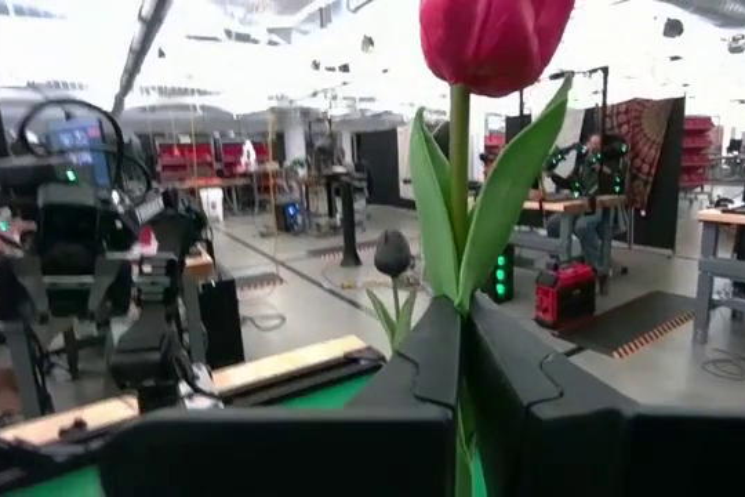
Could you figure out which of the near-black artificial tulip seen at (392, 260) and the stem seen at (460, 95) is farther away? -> The near-black artificial tulip.
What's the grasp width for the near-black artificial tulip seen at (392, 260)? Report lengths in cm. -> 3.4cm.
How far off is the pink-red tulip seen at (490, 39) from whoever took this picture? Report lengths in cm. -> 8.7cm.
